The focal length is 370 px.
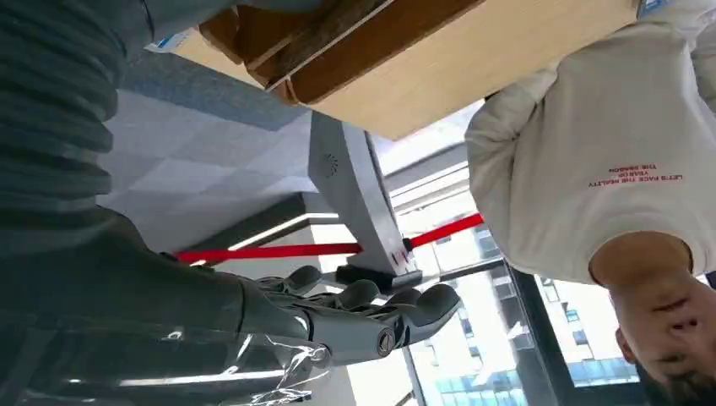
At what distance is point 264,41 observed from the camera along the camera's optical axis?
0.529ft

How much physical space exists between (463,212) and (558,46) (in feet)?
10.854

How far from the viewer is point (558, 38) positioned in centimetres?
47.7

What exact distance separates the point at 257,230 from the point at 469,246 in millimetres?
2022

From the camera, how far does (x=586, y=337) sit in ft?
9.936

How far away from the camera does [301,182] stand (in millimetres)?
2797

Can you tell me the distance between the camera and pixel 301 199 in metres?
2.999

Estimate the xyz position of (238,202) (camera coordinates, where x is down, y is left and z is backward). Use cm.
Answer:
(-2.4, 93.2, -282.8)

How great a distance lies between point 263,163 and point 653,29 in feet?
6.631

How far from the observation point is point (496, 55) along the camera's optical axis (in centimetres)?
47.1

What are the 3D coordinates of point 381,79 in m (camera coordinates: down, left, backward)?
(-0.155, -0.028, -0.450)

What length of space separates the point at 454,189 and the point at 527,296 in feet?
3.916

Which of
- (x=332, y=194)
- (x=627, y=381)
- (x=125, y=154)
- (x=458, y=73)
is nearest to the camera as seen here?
(x=458, y=73)

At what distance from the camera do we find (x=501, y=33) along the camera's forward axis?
426 mm

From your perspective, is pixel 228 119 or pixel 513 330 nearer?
pixel 228 119

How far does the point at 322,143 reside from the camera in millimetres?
1373

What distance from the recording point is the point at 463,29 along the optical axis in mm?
395

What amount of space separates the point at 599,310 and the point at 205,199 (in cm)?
322.7

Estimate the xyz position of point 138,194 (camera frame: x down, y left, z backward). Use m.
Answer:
(-0.065, 1.347, -2.212)

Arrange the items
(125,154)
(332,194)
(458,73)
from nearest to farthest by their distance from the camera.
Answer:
(458,73) → (332,194) → (125,154)

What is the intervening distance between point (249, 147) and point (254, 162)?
214 mm

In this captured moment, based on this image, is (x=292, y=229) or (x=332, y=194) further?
(x=292, y=229)

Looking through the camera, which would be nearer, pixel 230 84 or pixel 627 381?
pixel 230 84
